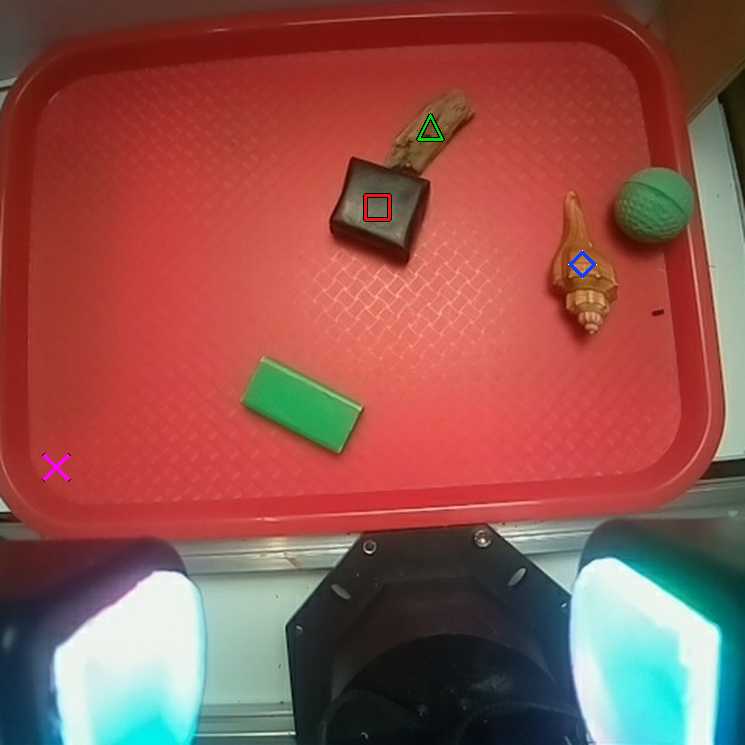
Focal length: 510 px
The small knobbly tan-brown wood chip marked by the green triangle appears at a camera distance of 29.1 centimeters.
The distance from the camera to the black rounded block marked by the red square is 28.1 centimeters.
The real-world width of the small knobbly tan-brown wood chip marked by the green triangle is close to 2.4 centimeters.
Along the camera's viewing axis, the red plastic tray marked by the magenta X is 28.9 centimeters out.
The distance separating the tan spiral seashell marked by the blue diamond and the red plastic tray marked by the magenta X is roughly 31.7 centimeters.
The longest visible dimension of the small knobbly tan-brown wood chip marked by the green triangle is 5.6 centimeters.
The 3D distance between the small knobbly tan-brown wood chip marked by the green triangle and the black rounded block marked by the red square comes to 5.9 centimeters.
